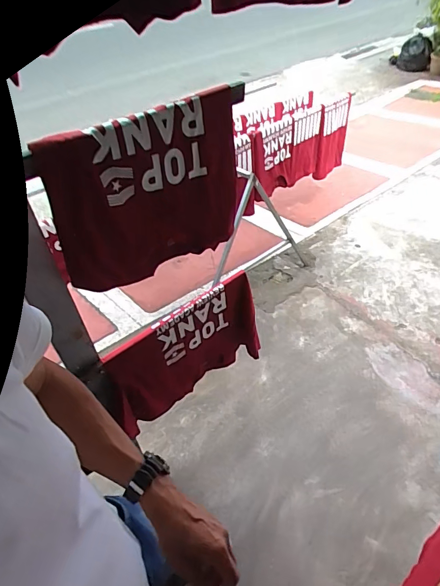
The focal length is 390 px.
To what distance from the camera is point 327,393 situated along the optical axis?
1.681m

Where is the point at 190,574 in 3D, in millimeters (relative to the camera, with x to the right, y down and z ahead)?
(-38, 364, 500)

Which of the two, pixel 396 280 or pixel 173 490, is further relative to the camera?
pixel 396 280

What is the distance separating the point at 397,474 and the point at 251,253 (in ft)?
5.055

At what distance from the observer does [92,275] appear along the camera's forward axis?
0.724 meters

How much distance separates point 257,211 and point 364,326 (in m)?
1.063

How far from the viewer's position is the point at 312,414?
1.616 meters

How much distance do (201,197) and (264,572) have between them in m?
1.213

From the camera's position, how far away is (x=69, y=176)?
0.614m

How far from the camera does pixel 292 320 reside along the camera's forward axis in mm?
2003

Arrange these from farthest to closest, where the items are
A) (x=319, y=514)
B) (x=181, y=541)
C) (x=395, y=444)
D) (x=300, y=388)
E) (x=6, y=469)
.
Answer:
(x=300, y=388) → (x=395, y=444) → (x=319, y=514) → (x=181, y=541) → (x=6, y=469)

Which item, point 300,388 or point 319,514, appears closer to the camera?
point 319,514

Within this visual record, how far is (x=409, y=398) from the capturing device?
5.531ft

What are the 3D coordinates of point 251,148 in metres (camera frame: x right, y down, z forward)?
(0.171, -0.782, 2.088)

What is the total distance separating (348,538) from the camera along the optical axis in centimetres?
130.6

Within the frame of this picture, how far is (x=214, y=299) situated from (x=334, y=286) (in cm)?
129.4

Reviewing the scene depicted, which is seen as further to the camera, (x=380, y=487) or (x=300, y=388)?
(x=300, y=388)

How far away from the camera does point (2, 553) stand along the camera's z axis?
0.747ft

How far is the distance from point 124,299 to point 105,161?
156.4 centimetres

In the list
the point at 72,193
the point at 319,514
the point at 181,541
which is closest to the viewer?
the point at 181,541

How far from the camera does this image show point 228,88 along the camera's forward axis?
30.45 inches

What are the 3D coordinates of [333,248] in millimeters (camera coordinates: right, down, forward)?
(720, -281, 2447)

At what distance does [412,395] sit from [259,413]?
68.1 centimetres
